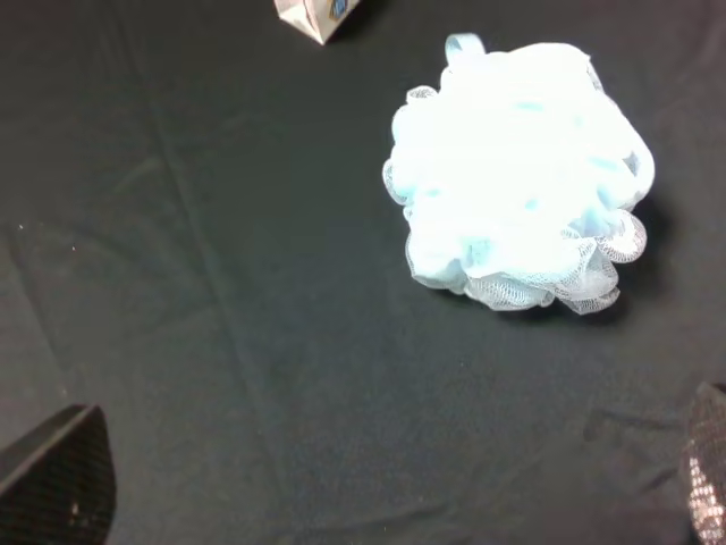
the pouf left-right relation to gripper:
right
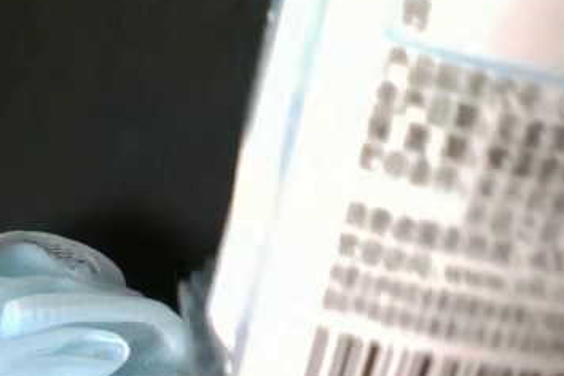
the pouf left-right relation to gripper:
left
